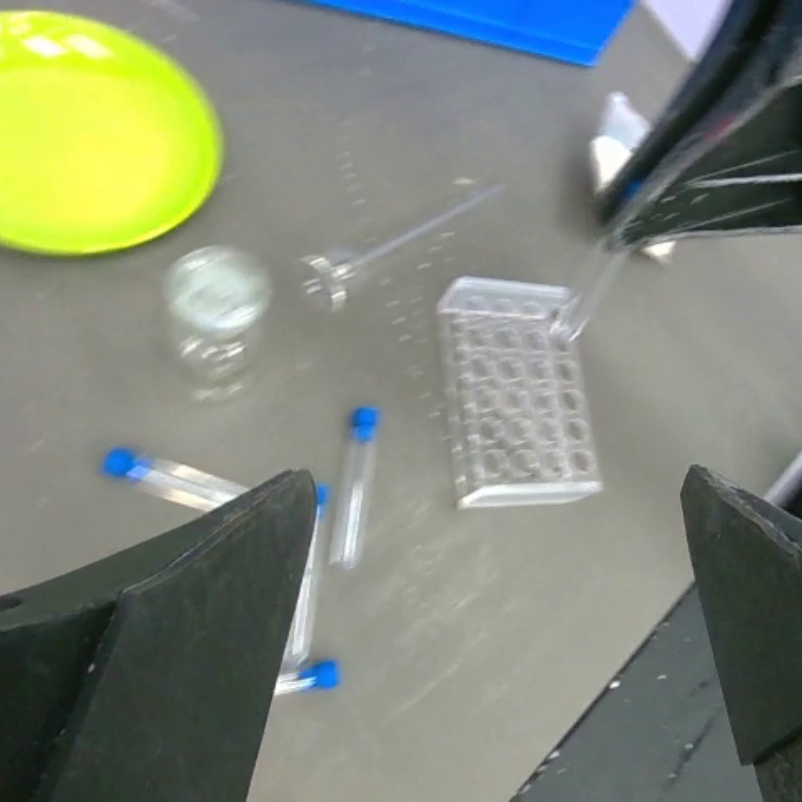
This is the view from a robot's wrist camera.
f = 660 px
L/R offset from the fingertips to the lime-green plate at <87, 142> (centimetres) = 23 left
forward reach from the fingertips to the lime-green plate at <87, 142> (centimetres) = 26
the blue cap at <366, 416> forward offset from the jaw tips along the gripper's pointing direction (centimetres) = 14
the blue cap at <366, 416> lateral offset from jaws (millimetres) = 71 left
